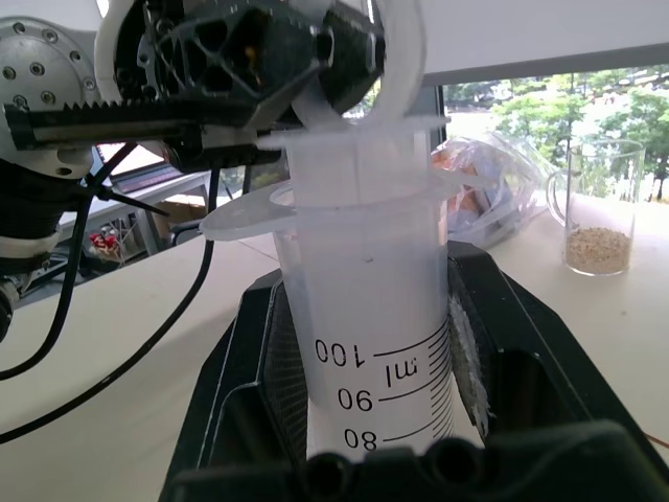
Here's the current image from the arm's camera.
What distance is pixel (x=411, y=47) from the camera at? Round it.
0.07 m

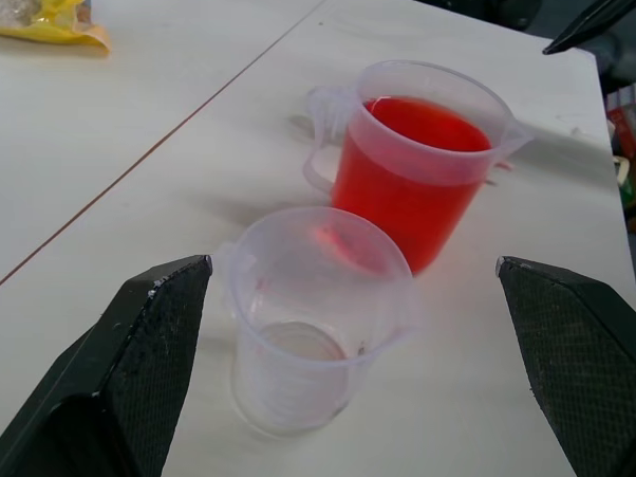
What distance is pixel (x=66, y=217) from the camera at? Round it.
0.24 m

